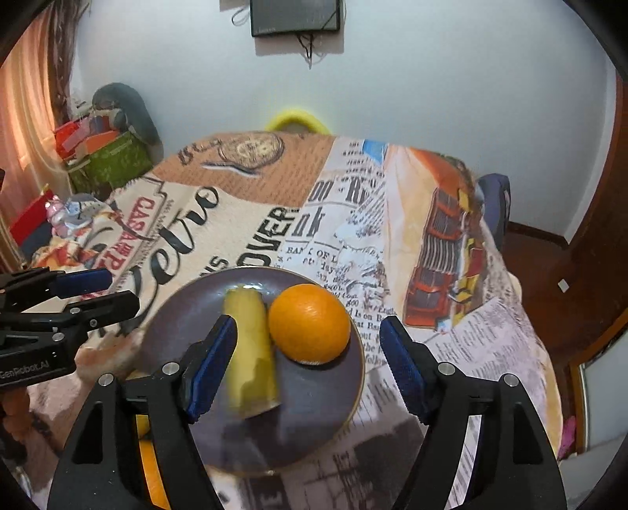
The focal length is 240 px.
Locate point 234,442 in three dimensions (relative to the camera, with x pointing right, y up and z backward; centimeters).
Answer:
(-5.3, -13.4, -13.6)

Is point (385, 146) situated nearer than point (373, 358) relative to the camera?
No

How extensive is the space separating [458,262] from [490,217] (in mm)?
1001

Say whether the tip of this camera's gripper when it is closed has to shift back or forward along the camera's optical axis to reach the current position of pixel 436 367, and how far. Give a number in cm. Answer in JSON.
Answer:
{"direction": "back", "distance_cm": 5.9}

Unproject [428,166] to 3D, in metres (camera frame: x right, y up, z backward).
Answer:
(0.213, 0.165, -0.366)

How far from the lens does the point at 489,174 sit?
3.061ft

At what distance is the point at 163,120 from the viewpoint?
1104 mm

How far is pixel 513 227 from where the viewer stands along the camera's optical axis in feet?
3.893

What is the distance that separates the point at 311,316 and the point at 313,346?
2.1cm

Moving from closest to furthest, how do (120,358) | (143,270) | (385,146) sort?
(120,358) < (143,270) < (385,146)

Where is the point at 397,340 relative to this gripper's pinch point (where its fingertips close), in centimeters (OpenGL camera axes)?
(3.5, 0.4, 4.0)

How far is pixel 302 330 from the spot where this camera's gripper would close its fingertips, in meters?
0.039

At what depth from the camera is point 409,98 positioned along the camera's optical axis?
87.7 centimetres

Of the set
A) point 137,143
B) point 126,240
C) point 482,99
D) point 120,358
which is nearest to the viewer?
point 120,358

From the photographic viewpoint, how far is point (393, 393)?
166mm

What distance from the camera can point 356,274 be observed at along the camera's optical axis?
25.2 centimetres

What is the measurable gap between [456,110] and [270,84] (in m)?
0.915

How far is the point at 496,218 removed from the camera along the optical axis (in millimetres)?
916

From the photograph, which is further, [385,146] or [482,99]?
[482,99]

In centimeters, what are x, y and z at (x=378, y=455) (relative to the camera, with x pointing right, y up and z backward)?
(5.4, -14.7, -13.2)

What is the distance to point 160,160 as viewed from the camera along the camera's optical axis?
1311 mm

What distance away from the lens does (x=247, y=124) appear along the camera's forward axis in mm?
1114

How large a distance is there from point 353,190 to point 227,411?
0.319 m

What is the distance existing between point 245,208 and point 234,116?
3.417 ft

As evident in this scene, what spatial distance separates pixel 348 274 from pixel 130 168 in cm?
153.6

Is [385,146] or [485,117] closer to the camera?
[385,146]

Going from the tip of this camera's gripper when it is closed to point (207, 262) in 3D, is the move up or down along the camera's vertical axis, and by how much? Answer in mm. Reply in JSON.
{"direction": "up", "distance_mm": 34}
